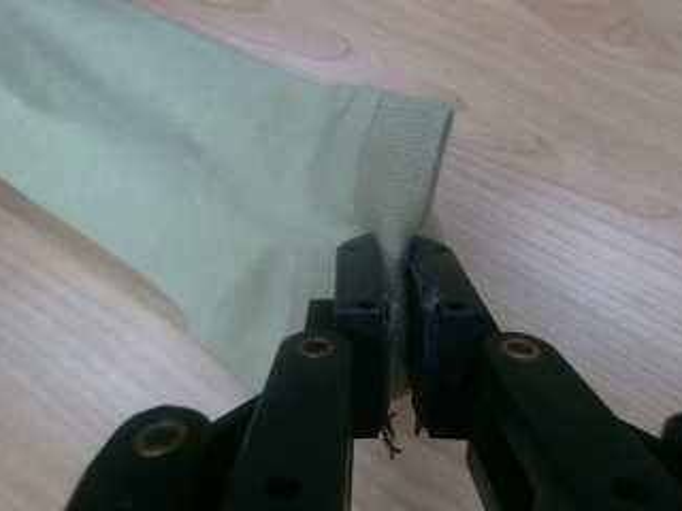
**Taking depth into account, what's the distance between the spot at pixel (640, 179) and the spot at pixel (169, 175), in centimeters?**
Estimated: 17.1 cm.

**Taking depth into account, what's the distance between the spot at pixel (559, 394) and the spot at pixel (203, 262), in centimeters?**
Estimated: 12.9 cm.

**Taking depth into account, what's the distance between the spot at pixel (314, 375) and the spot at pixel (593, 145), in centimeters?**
Estimated: 15.3 cm.

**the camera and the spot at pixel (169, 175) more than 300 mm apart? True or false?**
false

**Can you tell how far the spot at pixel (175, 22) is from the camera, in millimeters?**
The camera is 193 mm from the spot at pixel (175, 22).

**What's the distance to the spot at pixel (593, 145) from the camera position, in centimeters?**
Maybe 17.0 cm.

